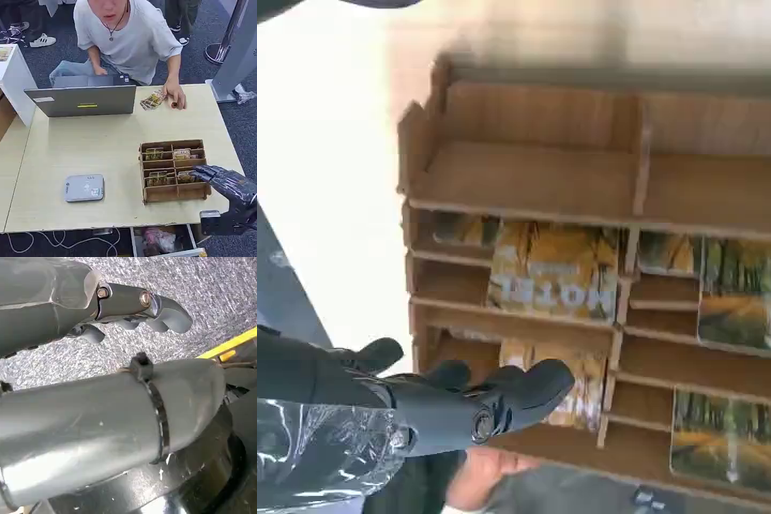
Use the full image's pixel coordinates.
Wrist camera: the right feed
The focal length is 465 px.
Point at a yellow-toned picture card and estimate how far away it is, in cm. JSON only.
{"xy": [555, 272], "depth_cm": 20.3}
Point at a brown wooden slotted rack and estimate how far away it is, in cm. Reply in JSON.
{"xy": [758, 123], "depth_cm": 20.1}
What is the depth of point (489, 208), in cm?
20.1
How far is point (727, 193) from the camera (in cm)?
19.4
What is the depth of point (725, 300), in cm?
19.1
